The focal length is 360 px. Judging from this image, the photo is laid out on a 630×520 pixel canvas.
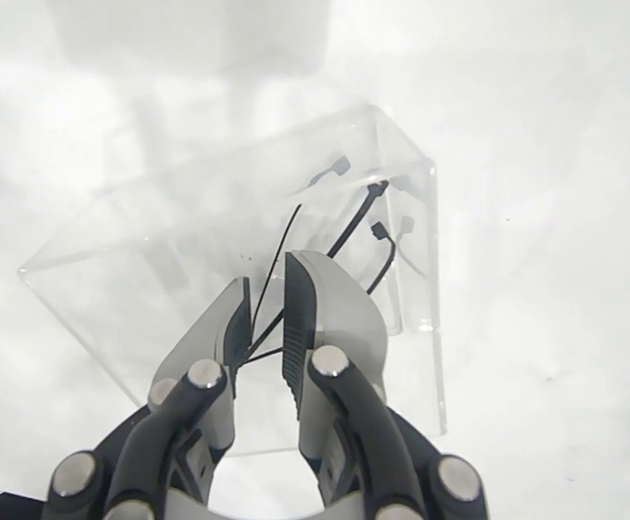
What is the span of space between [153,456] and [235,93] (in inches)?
3.47

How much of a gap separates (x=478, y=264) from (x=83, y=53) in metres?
0.14

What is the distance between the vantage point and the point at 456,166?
11.2 cm

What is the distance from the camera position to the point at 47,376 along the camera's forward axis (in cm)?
15.5

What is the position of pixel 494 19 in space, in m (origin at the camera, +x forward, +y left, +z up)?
(0.093, -0.041, 0.055)

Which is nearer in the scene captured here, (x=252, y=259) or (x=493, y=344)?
(x=252, y=259)

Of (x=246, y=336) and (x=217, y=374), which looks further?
(x=246, y=336)

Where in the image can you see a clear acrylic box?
(171,243)

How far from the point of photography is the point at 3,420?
6.88 inches

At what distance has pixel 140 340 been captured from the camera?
0.14 metres

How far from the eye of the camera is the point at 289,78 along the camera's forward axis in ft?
0.31

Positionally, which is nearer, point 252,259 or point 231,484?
point 252,259

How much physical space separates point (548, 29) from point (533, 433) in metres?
0.18

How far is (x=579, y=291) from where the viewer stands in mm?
142

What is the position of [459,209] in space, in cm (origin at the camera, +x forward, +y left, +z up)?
(12.0, -4.4, 1.5)

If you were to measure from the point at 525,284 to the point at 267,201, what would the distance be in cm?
9.7

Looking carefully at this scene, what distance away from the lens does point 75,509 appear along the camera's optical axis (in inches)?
2.28

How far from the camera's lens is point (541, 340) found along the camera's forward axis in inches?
6.12
